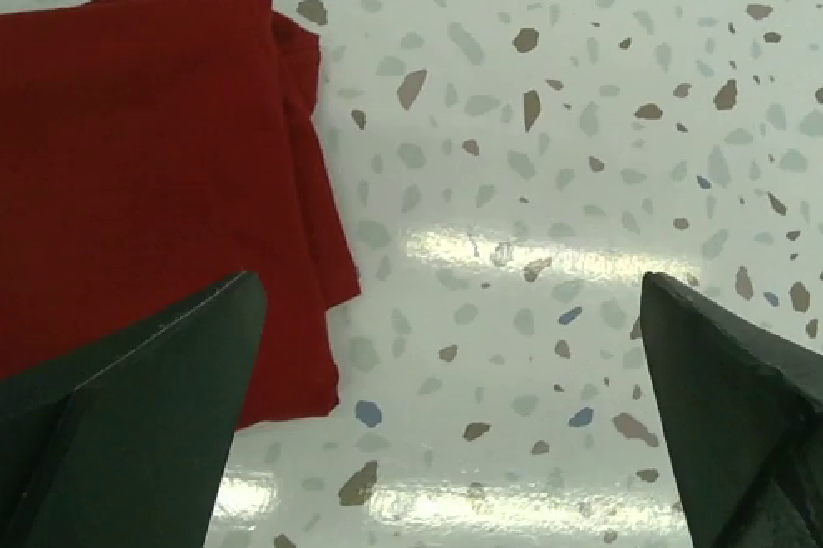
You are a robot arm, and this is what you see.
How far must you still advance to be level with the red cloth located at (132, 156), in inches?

5.5

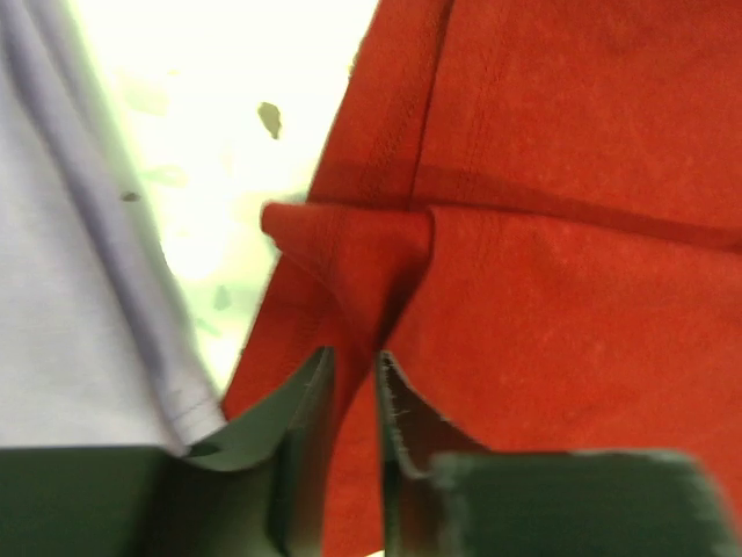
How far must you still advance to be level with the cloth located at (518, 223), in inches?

1.6

